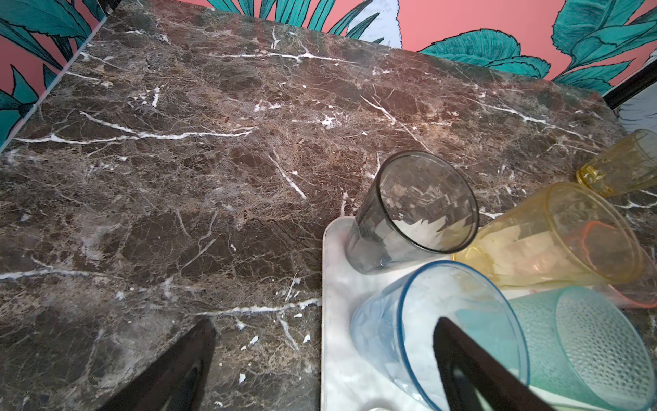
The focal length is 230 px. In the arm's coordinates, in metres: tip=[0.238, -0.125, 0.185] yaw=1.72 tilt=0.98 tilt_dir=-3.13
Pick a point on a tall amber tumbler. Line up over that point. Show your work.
Tall amber tumbler: pixel (562, 240)
Where the gripper would land: (287, 333)
Error right in the picture ≈ 0.202 m
Error up in the picture ≈ 0.058 m
Picture right, in the arm's axes = (cos(yaw), sin(yaw)) = (cos(1.72), sin(1.72)) = (-0.149, 0.989)
Picture up, in the arm's axes = (-sin(yaw), cos(yaw)) = (-0.989, -0.149)
Move = error right * picture right + error up * picture up = 0.202 * (-0.149, 0.989) + 0.058 * (-0.989, -0.149) = (-0.087, 0.191) m
Target = tip + move = (0.238, -0.125) + (-0.087, 0.191) = (0.151, 0.066) m
Length of the move = sqrt((-0.087)^2 + 0.191^2) = 0.210 m
Lined up to begin with (within 0.02 m)? 0.210 >= 0.02, so no
